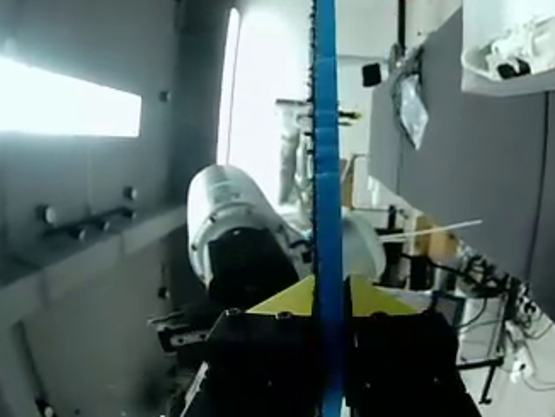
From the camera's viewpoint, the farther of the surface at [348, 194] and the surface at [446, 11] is the surface at [348, 194].
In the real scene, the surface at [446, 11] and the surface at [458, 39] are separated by 2.58 m, point to point.
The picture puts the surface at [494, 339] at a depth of 1.74 m.
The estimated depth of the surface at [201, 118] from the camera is 4.75 m.
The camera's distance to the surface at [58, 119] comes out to 1.57 m.
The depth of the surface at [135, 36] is 3.48 m.
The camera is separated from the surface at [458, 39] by 0.89 m.
